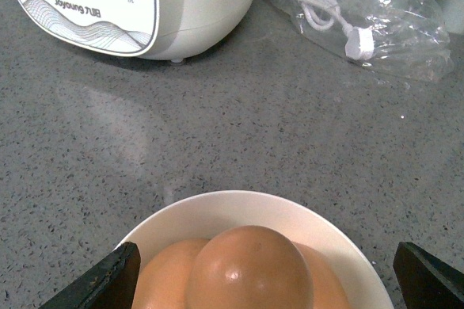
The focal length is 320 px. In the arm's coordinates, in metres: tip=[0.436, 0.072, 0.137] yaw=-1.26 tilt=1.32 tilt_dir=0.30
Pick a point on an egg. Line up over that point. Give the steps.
Egg: pixel (250, 295)
Spot straight below the gripper: (259, 251)
Gap right in the image ≈ -0.003 m
Gap up in the image ≈ -0.017 m
Image right, in the arm's axes = (cos(yaw), sin(yaw)) = (cos(-1.26), sin(-1.26)) = (0.306, -0.952)
Image up, in the arm's axes = (-sin(yaw), cos(yaw)) = (0.952, 0.306)
Move = gap right × image right + gap up × image up = -0.003 × (0.306, -0.952) + (-0.017) × (0.952, 0.306) = (-0.017, -0.002) m
Target = tip + move = (0.436, 0.072) + (-0.017, -0.002) = (0.419, 0.070) m
Length of the move = √((-0.017)² + (-0.002)²) = 0.017 m
Already lined up (within 0.02 m)? 0.017 < 0.02, so yes
